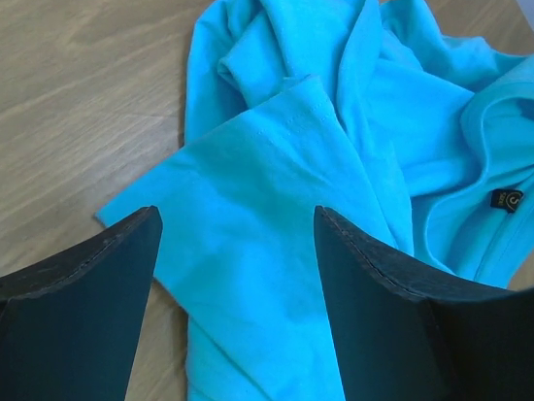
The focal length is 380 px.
Straight-line range from the fingertips to the small black label: 20 centimetres.
